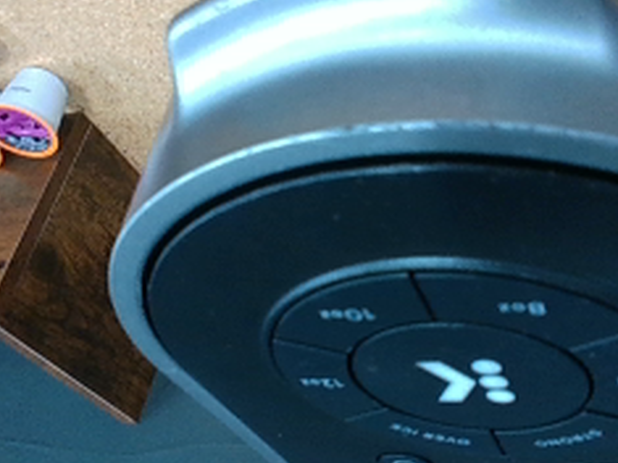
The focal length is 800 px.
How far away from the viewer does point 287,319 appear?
13.1cm

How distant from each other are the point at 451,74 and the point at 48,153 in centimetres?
51.8

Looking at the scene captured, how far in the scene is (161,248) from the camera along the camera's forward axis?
122mm

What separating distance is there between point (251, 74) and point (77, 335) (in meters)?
0.495

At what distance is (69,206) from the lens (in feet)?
1.872

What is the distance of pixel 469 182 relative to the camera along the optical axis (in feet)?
0.308

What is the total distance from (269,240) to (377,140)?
0.090 feet

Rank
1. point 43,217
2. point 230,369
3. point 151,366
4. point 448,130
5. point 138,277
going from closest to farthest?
1. point 448,130
2. point 138,277
3. point 230,369
4. point 43,217
5. point 151,366

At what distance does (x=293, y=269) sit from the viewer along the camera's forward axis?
118 mm

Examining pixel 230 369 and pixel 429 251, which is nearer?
pixel 429 251

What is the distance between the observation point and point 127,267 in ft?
0.418

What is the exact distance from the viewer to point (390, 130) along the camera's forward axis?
0.090 metres

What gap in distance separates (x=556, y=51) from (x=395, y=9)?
0.018 m

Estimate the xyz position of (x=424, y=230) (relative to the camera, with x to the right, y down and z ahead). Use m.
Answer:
(0.015, 0.000, 0.103)

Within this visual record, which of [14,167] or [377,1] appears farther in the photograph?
[14,167]

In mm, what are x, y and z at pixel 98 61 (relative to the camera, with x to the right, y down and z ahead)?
(-138, -111, 543)

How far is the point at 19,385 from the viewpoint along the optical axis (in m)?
0.663

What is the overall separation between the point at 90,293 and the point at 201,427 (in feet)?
0.404

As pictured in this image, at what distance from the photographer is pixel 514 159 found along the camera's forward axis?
0.091 meters

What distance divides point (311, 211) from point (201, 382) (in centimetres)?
7.0

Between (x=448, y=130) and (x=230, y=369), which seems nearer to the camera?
(x=448, y=130)

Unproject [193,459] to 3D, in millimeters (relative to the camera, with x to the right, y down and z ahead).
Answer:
(-79, 155, 550)

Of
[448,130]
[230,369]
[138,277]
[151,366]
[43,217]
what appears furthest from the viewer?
[151,366]
